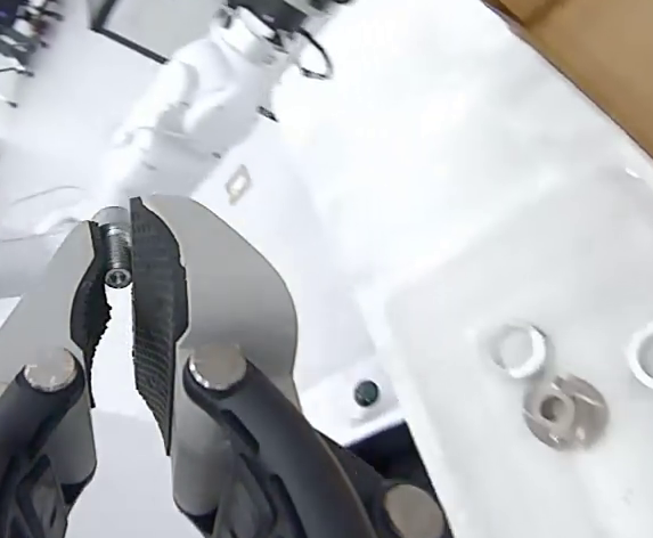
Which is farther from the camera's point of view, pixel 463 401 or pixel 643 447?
pixel 463 401

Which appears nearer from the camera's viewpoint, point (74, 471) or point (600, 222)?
point (74, 471)

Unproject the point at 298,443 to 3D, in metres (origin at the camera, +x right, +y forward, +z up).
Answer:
(-0.005, 0.078, -0.024)

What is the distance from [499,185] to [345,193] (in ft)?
0.646

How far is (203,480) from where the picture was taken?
8.9 cm

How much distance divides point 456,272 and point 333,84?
33.5 cm

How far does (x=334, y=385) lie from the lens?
107.6cm

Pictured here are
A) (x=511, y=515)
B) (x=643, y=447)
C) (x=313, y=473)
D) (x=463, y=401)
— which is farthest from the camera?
(x=463, y=401)

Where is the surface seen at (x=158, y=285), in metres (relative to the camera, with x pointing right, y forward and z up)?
(-0.035, 0.109, -0.004)

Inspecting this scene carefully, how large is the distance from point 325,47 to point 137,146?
380mm

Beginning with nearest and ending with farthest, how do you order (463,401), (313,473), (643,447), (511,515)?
(313,473), (643,447), (511,515), (463,401)

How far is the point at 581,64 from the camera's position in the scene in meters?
0.535

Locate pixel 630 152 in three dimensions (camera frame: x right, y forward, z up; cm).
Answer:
(23.5, 49.8, 9.3)

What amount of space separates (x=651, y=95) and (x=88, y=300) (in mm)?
514

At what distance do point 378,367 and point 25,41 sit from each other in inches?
154.20

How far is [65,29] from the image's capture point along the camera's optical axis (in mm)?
3872

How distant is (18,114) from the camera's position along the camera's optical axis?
420.0 cm

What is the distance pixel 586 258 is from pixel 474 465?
195 millimetres

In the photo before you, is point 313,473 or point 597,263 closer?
point 313,473

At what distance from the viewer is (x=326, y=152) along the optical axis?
74.8 centimetres

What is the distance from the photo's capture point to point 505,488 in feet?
1.632

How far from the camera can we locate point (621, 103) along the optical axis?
507 millimetres

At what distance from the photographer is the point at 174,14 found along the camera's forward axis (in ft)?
2.885
